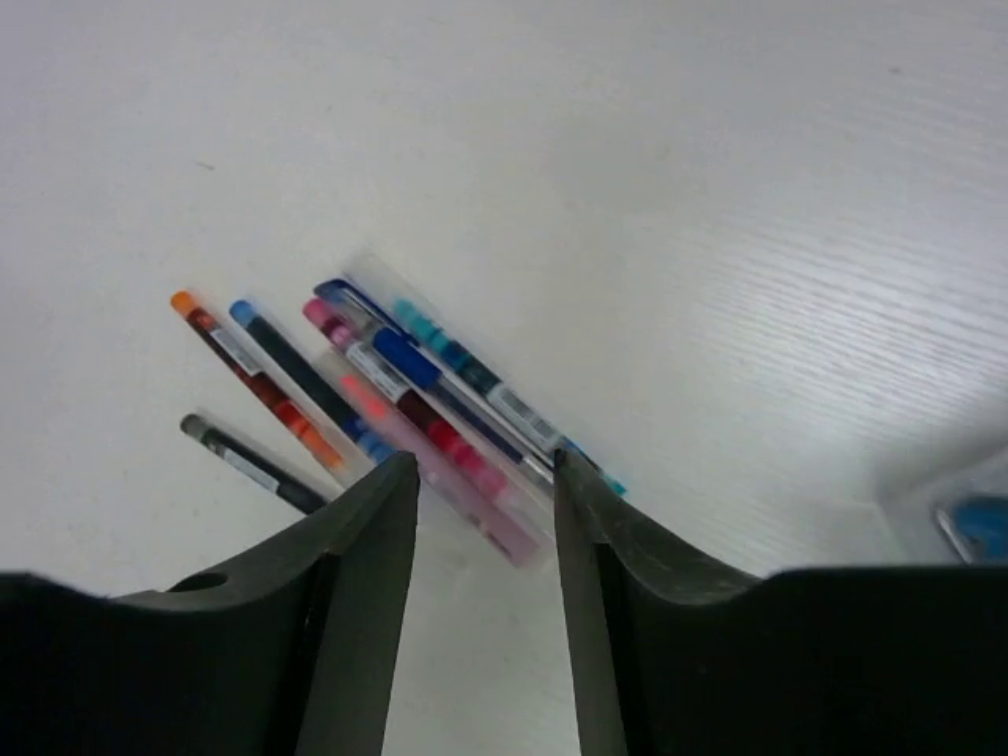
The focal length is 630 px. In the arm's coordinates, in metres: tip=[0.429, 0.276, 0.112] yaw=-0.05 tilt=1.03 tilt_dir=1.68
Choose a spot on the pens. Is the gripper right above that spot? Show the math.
Pens: at (394, 386)
Where the gripper would land: (549, 463)
Offset right in the image ≈ -0.059 m
Offset up in the image ≈ 0.030 m
Image right, in the arm's axes = (cos(yaw), sin(yaw)) = (cos(-0.05), sin(-0.05)) = (0.999, -0.050)
Image up, in the arm's axes = (-sin(yaw), cos(yaw)) = (0.050, 0.999)
Move = offset right · image right + offset up · image up = -0.059 · (0.999, -0.050) + 0.030 · (0.050, 0.999) = (-0.057, 0.033) m
Goal = tip + move = (0.429, 0.276) + (-0.057, 0.033) = (0.372, 0.309) m
Distance to move = √((-0.057)² + 0.033²) = 0.066 m
Lined up (within 0.02 m)? 0.066 ≥ 0.02, so no
